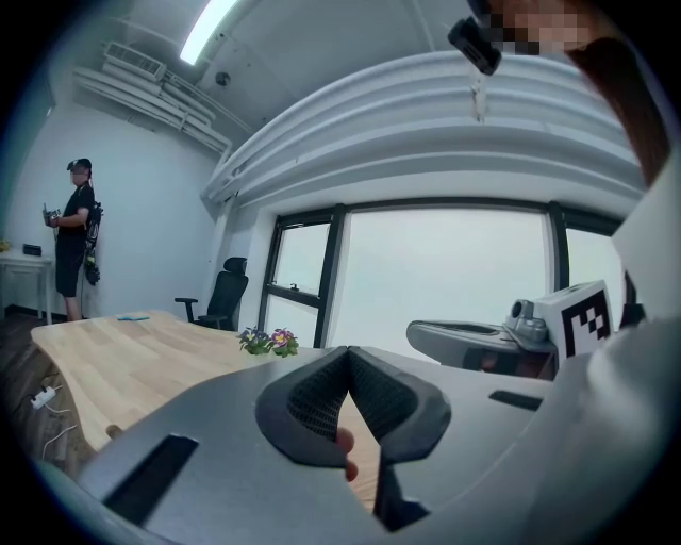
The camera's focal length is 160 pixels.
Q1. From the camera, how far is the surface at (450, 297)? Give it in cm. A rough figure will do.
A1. 94 centimetres

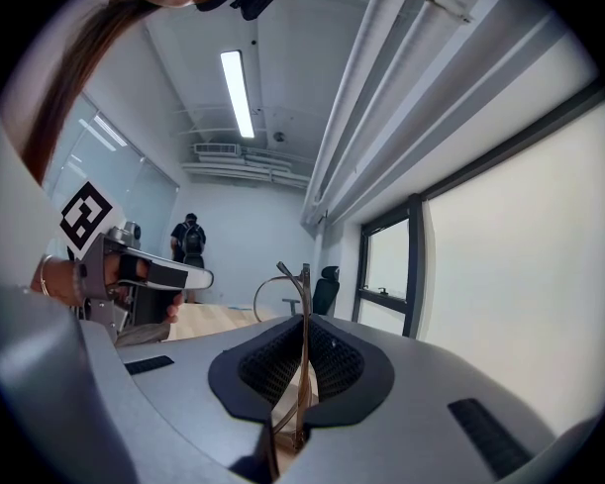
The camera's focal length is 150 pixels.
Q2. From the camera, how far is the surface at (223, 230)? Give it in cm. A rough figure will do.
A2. 273 centimetres

